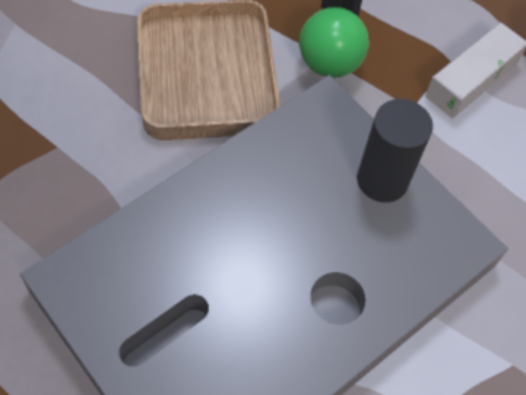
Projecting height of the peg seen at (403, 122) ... 5.6 centimeters
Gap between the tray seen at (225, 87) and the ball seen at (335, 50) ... 1.7 centimeters
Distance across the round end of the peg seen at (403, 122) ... 2.9 centimeters
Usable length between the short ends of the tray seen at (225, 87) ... 9.1 centimeters
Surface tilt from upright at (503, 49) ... 89°
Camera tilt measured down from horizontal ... 61°
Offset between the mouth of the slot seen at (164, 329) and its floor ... 2.2 centimeters
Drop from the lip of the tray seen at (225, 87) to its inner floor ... 1.2 centimeters
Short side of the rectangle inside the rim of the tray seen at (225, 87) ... 7.8 centimeters
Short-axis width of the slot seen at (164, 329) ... 1.5 centimeters
